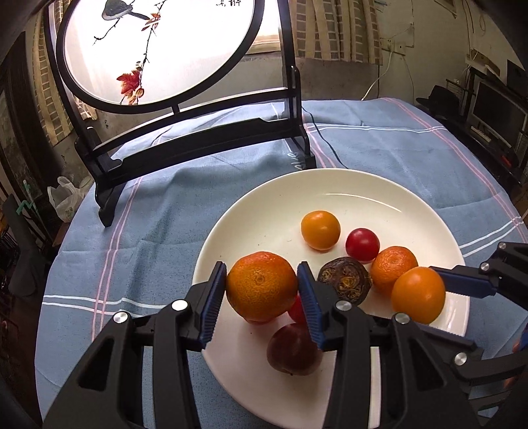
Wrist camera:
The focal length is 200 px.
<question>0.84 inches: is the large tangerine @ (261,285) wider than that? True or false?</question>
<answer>true</answer>
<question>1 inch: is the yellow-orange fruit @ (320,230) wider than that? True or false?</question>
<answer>true</answer>
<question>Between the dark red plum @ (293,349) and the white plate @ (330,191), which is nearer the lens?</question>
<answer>Going with the dark red plum.</answer>
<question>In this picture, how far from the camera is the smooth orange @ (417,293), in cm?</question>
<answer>I'd estimate 8 centimeters.</answer>
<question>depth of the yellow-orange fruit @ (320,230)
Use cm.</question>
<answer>The camera is 17 centimeters from the yellow-orange fruit @ (320,230).</answer>
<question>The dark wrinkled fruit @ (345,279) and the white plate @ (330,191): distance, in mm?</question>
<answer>My estimate is 113 millimeters.</answer>
